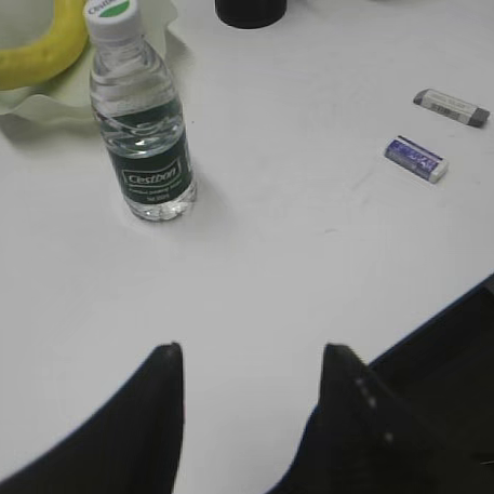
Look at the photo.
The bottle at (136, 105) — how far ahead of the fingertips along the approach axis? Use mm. Roughly 238 millimetres
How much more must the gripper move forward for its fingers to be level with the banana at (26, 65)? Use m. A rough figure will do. Roughly 0.39 metres
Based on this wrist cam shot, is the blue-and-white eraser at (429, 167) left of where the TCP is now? No
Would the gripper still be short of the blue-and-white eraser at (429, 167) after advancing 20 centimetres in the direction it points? Yes
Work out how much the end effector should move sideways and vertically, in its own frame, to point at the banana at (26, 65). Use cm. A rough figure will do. Left 19 centimetres, up 5 centimetres
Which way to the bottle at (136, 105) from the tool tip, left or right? Left
